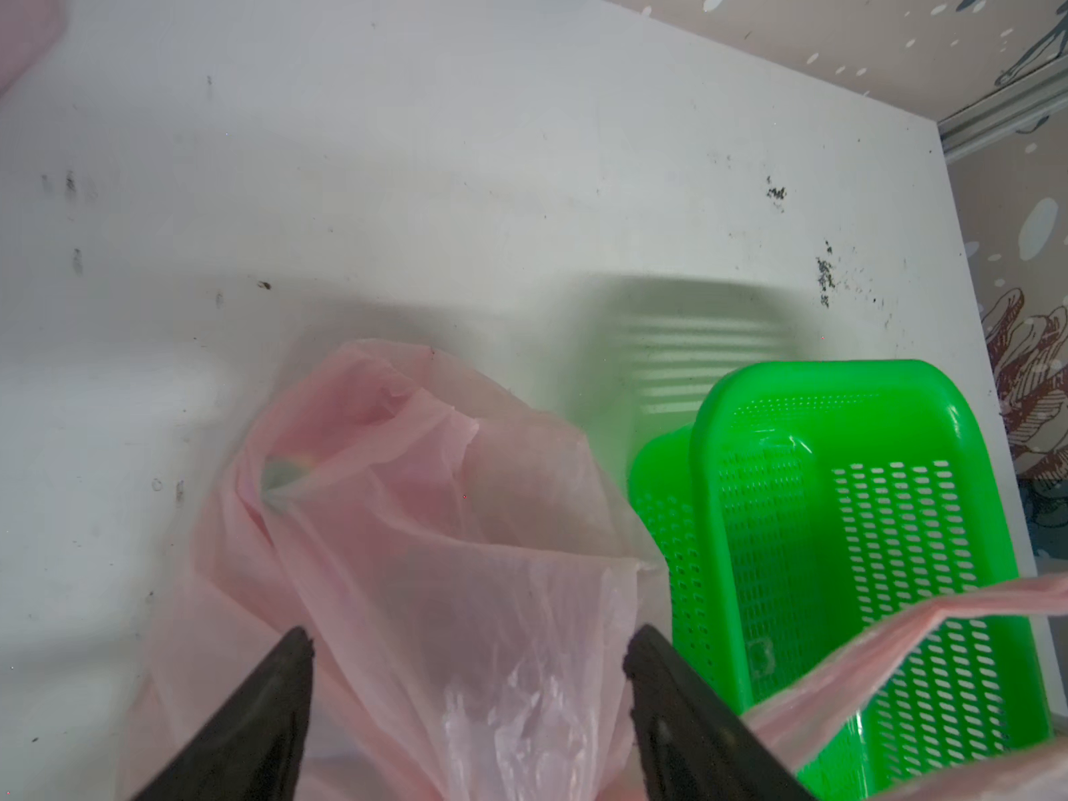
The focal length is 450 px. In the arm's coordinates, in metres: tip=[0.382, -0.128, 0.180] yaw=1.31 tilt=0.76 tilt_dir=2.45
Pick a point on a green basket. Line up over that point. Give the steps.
Green basket: pixel (821, 507)
Spot straight below the gripper: (352, 555)
Gap right in the image ≈ 0.382 m
Gap up in the image ≈ 0.016 m
Image right, in the arm's axes = (cos(yaw), sin(yaw)) = (cos(1.31), sin(1.31)) = (0.258, 0.966)
Image up, in the arm's axes = (-sin(yaw), cos(yaw)) = (-0.966, 0.258)
Move = gap right × image right + gap up × image up = 0.382 × (0.258, 0.966) + 0.016 × (-0.966, 0.258) = (0.083, 0.373) m
Target = tip + move = (0.382, -0.128) + (0.083, 0.373) = (0.465, 0.245) m
Length of the move = √(0.083² + 0.373²) = 0.382 m
Lined up before the move (within 0.02 m)? 0.382 ≥ 0.02, so no
